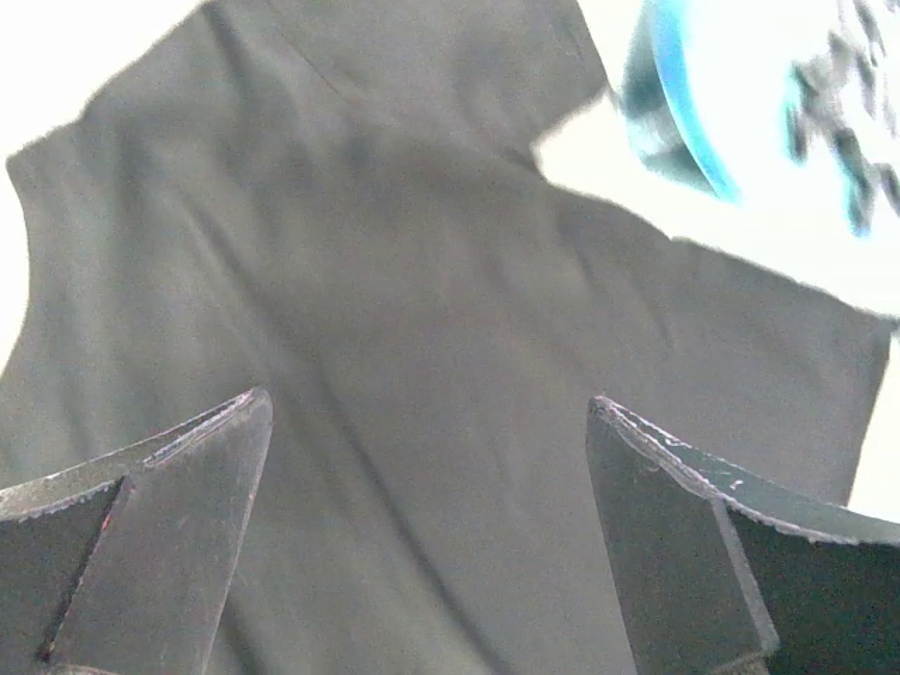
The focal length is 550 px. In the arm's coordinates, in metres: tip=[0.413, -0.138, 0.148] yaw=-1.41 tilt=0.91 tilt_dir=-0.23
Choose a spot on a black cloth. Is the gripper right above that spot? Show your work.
Black cloth: at (298, 207)
Spot straight below the gripper: (317, 359)
Gap right in the image: about -0.010 m
Gap up in the image: about 0.071 m
Image right, in the arm's axes = (cos(yaw), sin(yaw)) = (cos(-1.41), sin(-1.41)) = (0.160, -0.987)
Image up, in the arm's axes = (-sin(yaw), cos(yaw)) = (0.987, 0.160)
Move = gap right * image right + gap up * image up = -0.010 * (0.160, -0.987) + 0.071 * (0.987, 0.160) = (0.068, 0.021) m
New position = tip + move = (0.413, -0.138) + (0.068, 0.021) = (0.481, -0.117) m
Length of the move = sqrt(0.068^2 + 0.021^2) = 0.071 m
Lined up (within 0.02 m)? 0.071 >= 0.02, so no
